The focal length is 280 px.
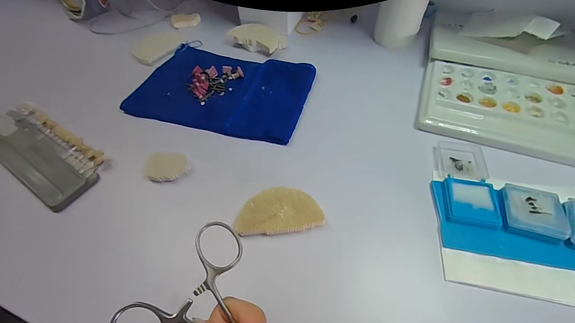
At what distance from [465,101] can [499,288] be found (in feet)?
0.673

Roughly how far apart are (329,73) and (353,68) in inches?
1.47

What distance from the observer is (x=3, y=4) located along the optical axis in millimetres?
799

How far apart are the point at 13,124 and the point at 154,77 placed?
16.8cm

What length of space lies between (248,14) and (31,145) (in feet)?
1.116

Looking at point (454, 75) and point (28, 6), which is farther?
point (28, 6)

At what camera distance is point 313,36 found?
1.420ft

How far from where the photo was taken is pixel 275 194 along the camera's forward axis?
0.255 m

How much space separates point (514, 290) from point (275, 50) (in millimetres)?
379

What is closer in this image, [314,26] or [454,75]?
[454,75]

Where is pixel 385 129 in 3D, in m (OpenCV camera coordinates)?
(0.145, -0.048, 0.408)

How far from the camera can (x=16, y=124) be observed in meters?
0.330

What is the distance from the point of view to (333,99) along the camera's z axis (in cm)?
40.9

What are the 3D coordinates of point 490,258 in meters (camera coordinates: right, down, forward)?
(0.163, 0.078, 0.222)

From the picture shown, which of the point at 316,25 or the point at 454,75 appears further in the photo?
the point at 316,25

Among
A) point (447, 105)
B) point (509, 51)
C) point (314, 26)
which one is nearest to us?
point (447, 105)

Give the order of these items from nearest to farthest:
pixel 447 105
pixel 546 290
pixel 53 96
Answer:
pixel 546 290, pixel 447 105, pixel 53 96

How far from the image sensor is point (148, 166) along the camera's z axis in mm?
283

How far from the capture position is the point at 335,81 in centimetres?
40.4

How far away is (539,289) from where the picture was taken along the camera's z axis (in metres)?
0.209

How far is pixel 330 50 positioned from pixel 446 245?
0.312m

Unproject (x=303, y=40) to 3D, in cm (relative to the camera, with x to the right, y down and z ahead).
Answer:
(2.4, -18.7, 42.7)

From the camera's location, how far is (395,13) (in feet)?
1.238
